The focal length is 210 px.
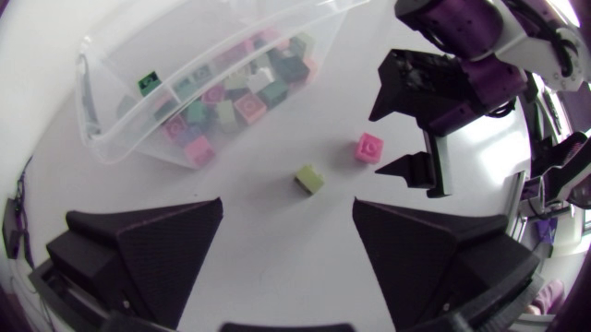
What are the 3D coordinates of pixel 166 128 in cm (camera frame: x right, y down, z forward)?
(-9.1, -1.6, 13.9)

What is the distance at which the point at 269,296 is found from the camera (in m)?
0.216

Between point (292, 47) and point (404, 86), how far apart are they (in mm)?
104

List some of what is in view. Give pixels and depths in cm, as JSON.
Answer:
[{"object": "lime brick", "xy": [311, 178], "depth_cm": 23.5}, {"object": "container", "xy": [139, 111], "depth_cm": 9.5}]

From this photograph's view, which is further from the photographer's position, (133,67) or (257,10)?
(133,67)

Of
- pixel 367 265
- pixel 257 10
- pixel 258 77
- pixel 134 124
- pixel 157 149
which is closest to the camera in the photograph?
pixel 134 124

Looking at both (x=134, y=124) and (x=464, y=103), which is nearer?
(x=134, y=124)

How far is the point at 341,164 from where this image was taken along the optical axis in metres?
0.274

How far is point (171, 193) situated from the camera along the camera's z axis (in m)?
0.251

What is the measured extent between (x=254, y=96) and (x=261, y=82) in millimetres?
21

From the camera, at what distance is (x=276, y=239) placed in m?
0.241

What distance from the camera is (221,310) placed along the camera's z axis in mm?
205

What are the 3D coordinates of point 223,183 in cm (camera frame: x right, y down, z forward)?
(-8.1, 4.3, 25.9)

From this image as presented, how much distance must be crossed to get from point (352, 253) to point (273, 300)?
11.8 cm

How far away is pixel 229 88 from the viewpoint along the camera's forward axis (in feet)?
0.533

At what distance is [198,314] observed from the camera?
0.199 m

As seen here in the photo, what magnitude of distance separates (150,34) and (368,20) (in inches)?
19.75

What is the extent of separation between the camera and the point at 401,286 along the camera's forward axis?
6.1 centimetres
